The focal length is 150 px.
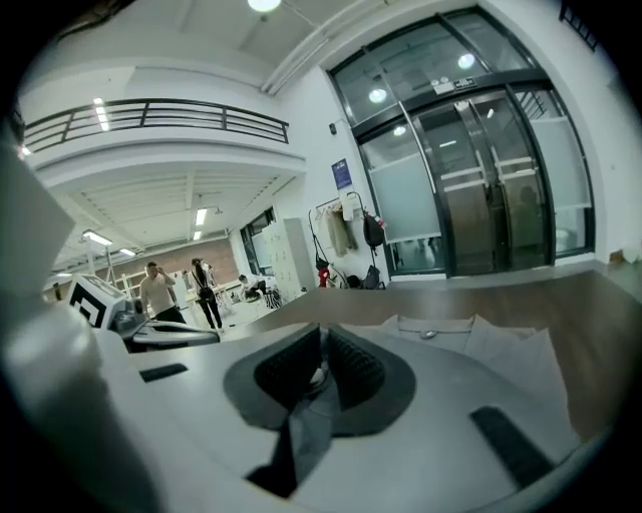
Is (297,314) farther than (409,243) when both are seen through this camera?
No

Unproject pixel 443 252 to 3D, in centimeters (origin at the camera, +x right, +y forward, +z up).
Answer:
(171.4, 182.2, -3.3)

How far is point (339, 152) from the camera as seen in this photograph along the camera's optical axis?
2.182 m

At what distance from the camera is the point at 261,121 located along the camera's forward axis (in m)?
2.276

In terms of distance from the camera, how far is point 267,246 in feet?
11.195

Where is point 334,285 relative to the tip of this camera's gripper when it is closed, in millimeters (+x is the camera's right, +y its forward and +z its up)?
(179, 2180, -476)

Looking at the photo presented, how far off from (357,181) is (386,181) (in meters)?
0.487

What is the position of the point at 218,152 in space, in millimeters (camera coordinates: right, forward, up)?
(-1392, 1557, 1300)

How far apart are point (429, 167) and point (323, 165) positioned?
1680 millimetres

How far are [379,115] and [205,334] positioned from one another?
9.668ft

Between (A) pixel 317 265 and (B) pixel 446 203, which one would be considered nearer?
(B) pixel 446 203

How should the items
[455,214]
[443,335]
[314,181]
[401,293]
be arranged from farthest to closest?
[314,181] > [455,214] > [401,293] > [443,335]

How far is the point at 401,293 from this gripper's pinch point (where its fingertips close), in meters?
0.498

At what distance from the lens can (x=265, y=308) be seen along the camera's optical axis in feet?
10.992

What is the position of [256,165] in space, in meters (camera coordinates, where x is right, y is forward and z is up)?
(-1.018, 2.015, 1.293)

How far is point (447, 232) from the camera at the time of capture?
5.686 feet

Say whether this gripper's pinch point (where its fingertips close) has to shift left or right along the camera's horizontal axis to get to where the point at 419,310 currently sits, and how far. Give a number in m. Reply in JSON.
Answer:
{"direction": "right", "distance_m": 0.277}

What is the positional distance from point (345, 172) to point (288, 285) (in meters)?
2.465

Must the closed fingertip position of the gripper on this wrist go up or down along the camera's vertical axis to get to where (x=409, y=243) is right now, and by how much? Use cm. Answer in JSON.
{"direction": "up", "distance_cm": 16.1}

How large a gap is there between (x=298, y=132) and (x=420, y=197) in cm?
260.6

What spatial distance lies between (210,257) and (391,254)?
6298 mm

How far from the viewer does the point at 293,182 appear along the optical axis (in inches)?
118.79

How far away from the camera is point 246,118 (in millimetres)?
2043

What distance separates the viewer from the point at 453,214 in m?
1.645

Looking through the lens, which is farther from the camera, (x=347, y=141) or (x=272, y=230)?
(x=272, y=230)

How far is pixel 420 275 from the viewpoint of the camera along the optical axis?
2096 millimetres

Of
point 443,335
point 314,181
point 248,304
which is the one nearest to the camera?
point 443,335
